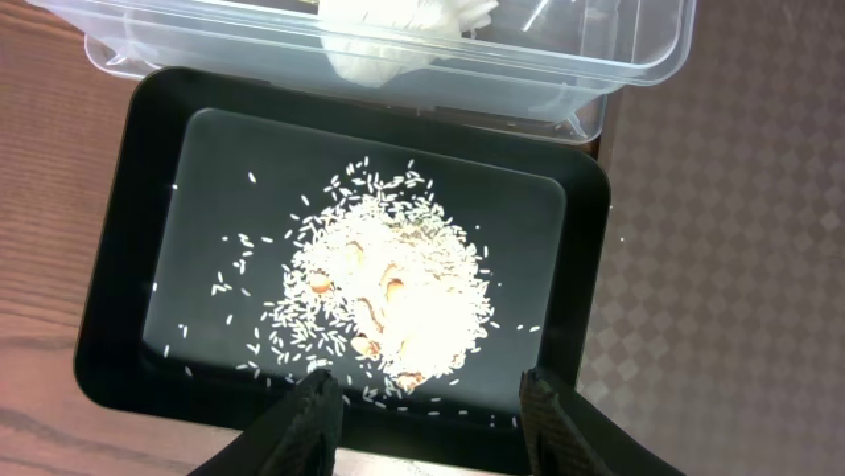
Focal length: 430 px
Operator check: the black tray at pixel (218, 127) left or right of TCP? left
How deep is the black tray relative to the fingertips, in the gripper's pointing direction (m)? 0.200
